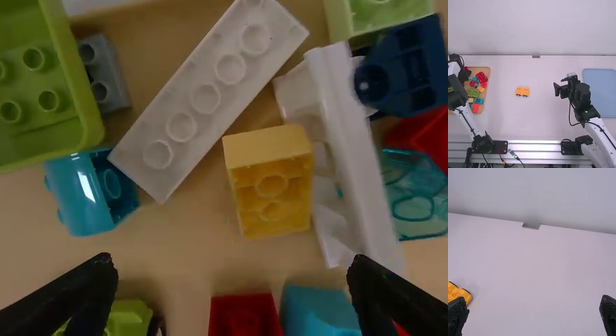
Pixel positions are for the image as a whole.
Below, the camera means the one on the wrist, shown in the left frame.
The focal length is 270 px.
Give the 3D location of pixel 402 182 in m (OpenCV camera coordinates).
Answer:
(0.069, 0.004, 0.108)

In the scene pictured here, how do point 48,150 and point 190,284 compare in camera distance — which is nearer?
point 48,150

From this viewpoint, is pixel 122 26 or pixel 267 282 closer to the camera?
pixel 122 26

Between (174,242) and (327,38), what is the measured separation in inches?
4.81

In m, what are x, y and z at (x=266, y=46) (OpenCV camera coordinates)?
(0.015, -0.053, 0.115)

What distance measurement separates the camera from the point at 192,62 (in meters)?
0.115

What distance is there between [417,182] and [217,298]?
10.8 centimetres

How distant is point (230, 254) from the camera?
0.459ft

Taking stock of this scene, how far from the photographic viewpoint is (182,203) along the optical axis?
0.136 m

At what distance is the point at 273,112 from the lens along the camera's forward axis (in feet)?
0.423

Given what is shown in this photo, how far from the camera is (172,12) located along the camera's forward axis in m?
0.121

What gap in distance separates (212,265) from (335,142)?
0.088 m

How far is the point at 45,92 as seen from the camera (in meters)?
0.107

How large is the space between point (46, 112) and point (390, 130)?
15.0cm

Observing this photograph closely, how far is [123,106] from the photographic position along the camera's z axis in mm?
121

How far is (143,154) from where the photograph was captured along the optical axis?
120mm

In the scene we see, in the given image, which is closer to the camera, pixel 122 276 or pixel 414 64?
pixel 414 64
